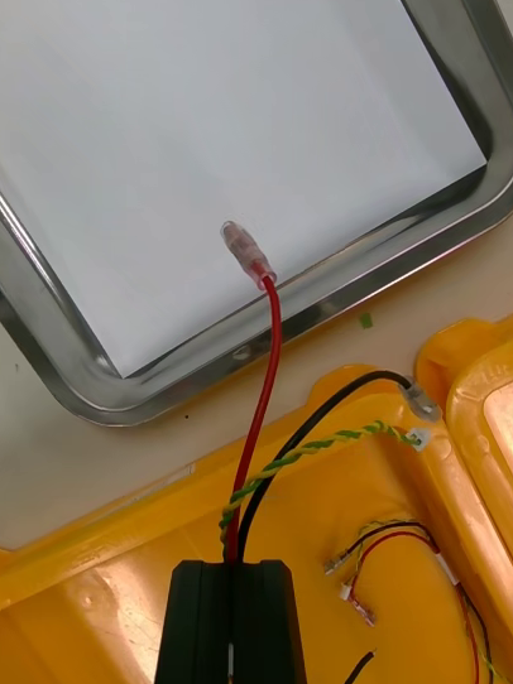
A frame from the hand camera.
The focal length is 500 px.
(1) Which is more close to camera, the metal tray located at (511, 121) or the surface at (425, 364)?
Solution: the metal tray located at (511, 121)
(2) Tell me whether the surface at (94, 576) is closer to the camera than the surface at (288, 264).
Solution: no
(3) Tell me how far into the scene the surface at (105, 58) sits, measured from the camera.
Solution: 0.23 m
(4) the depth at the surface at (84, 275)?
Solution: 0.26 m
